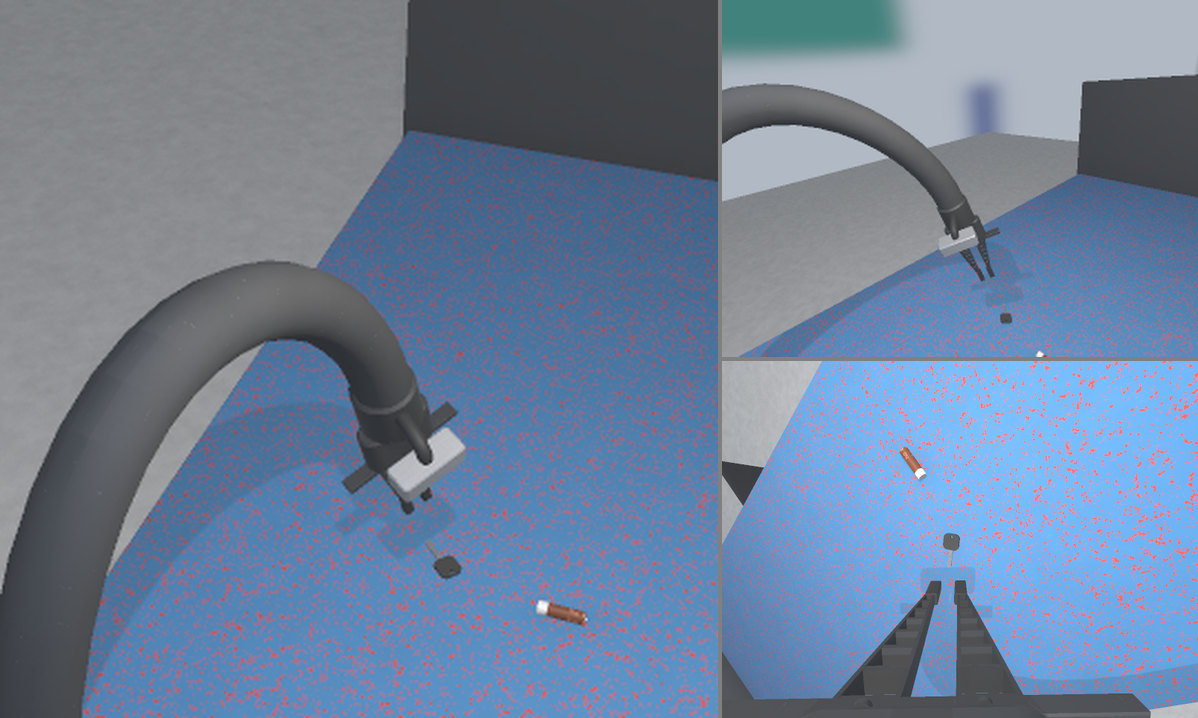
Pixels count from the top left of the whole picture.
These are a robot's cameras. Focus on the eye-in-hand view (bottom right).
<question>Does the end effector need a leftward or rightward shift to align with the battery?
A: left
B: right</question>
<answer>A: left</answer>
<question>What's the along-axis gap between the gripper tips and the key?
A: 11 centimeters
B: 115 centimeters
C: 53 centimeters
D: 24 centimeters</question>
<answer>A: 11 centimeters</answer>
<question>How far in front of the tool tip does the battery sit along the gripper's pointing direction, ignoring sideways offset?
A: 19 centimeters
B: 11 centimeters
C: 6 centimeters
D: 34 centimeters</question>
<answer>B: 11 centimeters</answer>
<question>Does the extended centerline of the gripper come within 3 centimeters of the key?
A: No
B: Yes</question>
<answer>B: Yes</answer>
